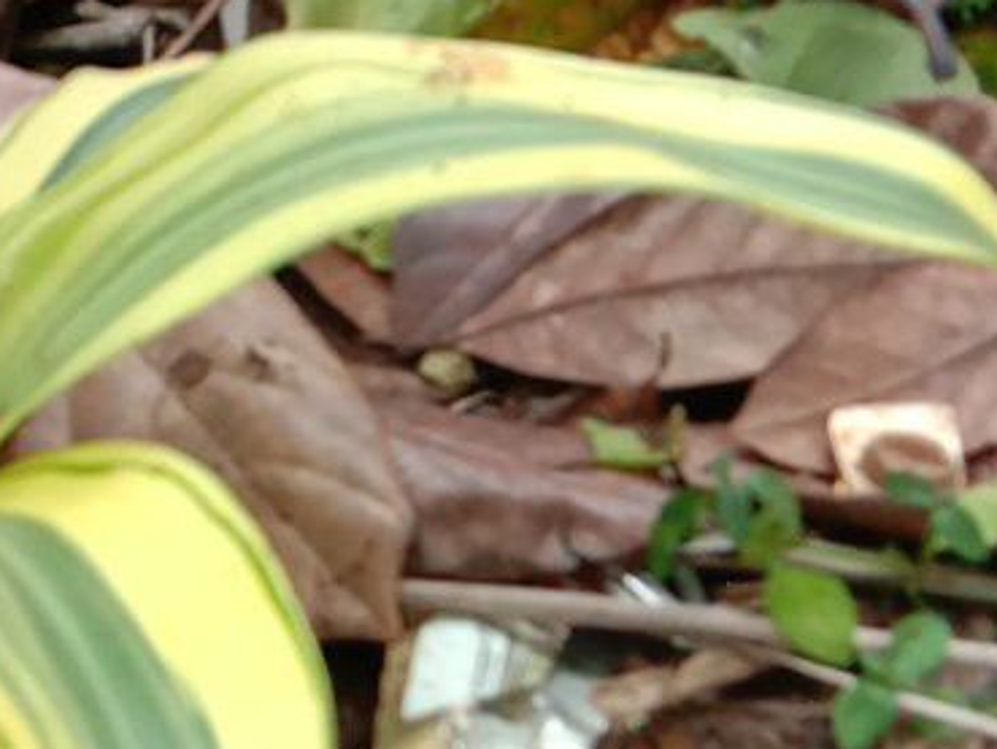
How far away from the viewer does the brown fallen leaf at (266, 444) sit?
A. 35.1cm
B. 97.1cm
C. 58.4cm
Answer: C
